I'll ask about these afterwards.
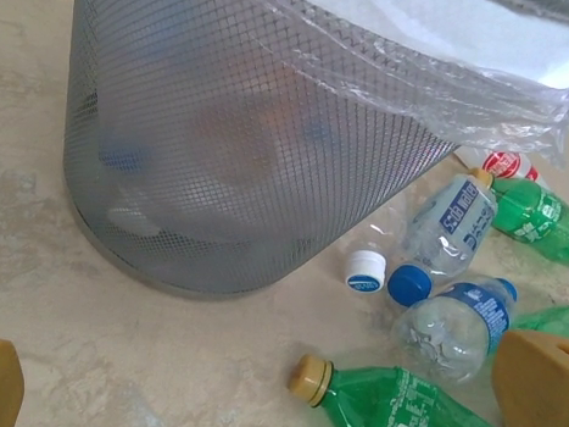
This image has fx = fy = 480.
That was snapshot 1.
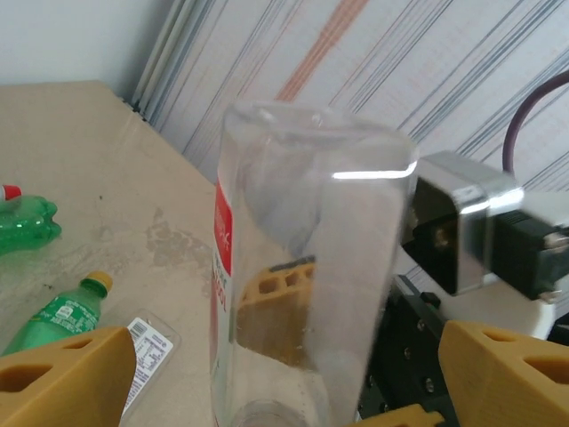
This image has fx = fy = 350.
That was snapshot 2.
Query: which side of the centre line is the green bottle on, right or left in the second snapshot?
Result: left
